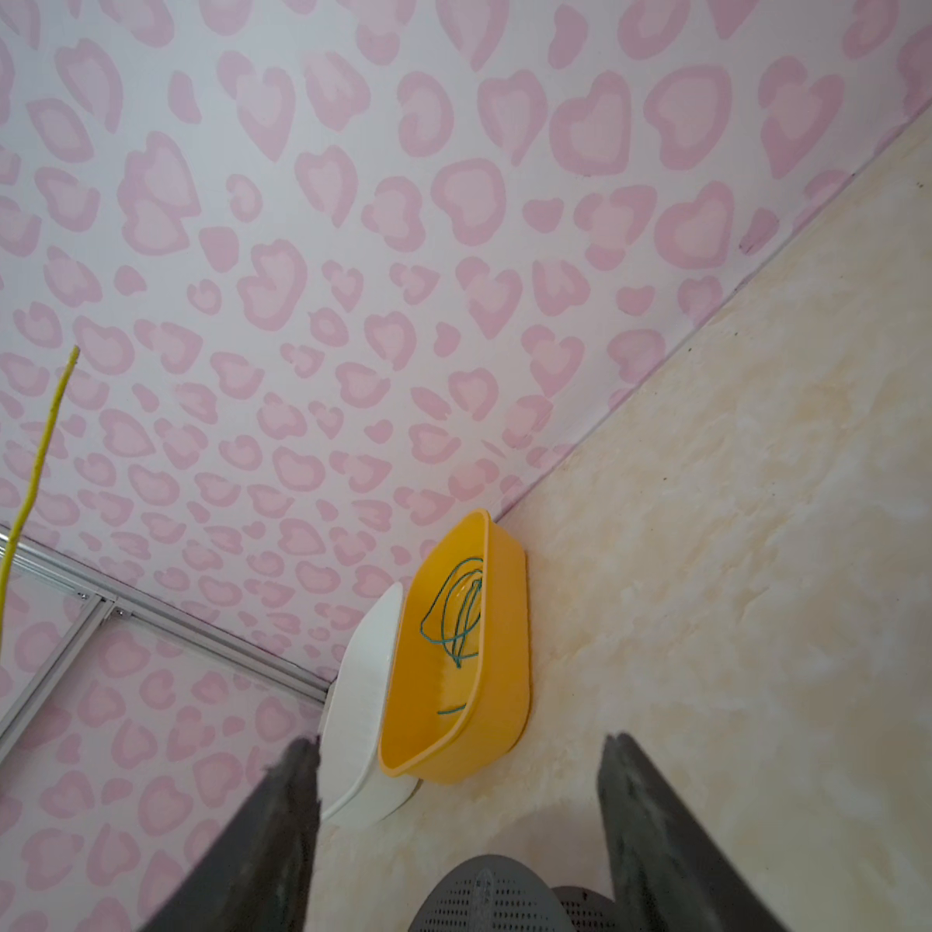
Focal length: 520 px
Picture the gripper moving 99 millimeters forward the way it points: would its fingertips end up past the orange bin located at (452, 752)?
No
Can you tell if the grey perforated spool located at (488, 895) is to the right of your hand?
Yes
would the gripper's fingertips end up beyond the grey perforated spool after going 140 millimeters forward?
Yes
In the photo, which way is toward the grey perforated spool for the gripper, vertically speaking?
Down
